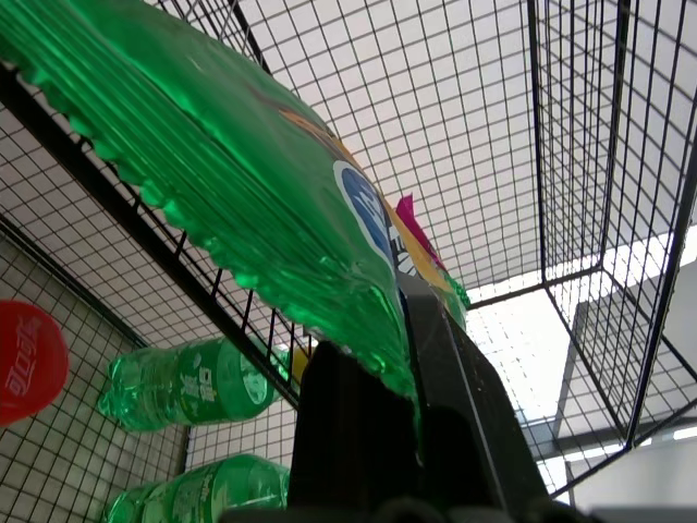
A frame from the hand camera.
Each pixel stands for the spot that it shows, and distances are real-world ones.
Can you measure the point at (190, 478) to the point at (60, 274)? Roughly is fine.
8 inches
what is distance of the point at (181, 404) to the camera
Roughly is fine.
12 inches
What's the range from the camera to the point at (73, 497)? Roughly is fine.
11 inches
Which is closer to where the photo was taken from, the point at (57, 465) or the point at (389, 70)?
the point at (57, 465)
How far into the scene is the point at (219, 491), counting from the camera? Roughly is fine.
10 inches
How far off is the point at (219, 491) from the point at (389, 70)? Roughly is fine.
15 inches
whether the point at (190, 478) is farther from the viewer than the point at (60, 274)
Yes or no?
no
